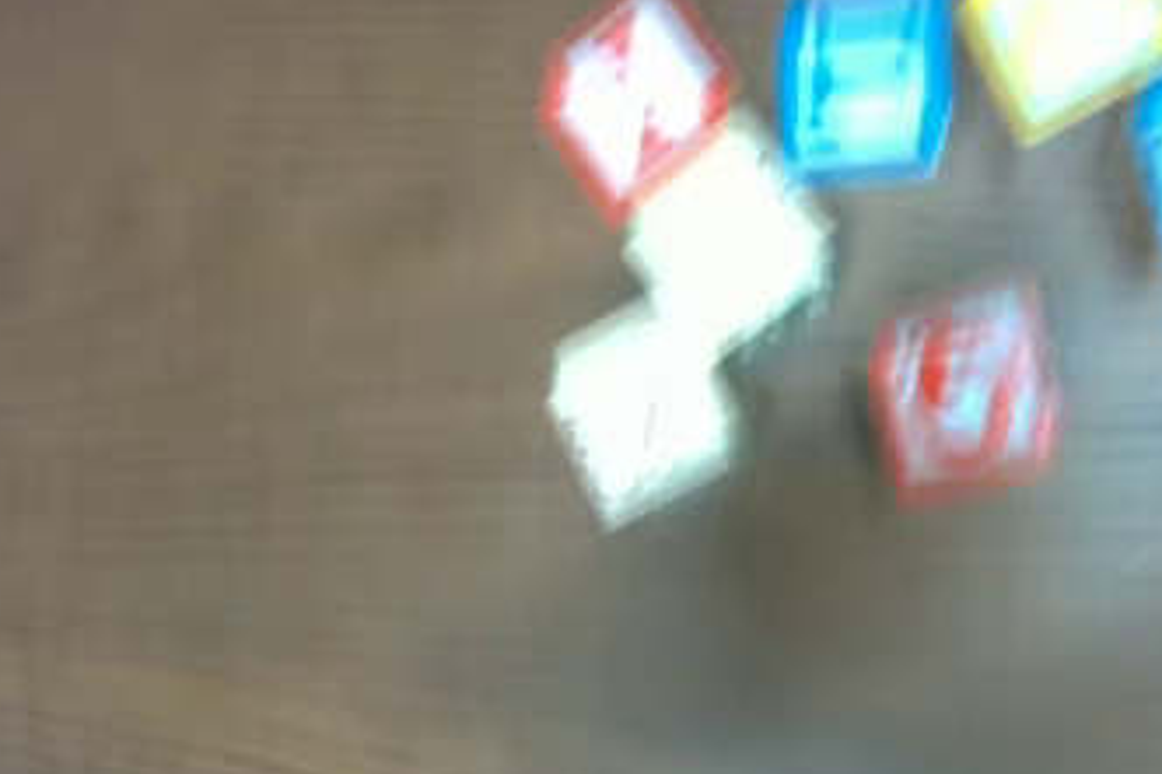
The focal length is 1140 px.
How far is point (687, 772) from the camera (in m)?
0.260
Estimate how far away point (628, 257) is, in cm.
25.3
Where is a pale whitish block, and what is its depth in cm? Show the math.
Position in the image: (645, 411)
Endpoints: (568, 444), (712, 372)
Apparent size = √((712 − 568)² + (444 − 372)²) = 161 px
Actual size ≈ 3.2 cm
Distance from the camera = focal length × actual size ÷ apparent size = 1140 × 3.2 ÷ 161 = 22.7 cm
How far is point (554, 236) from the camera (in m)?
0.257
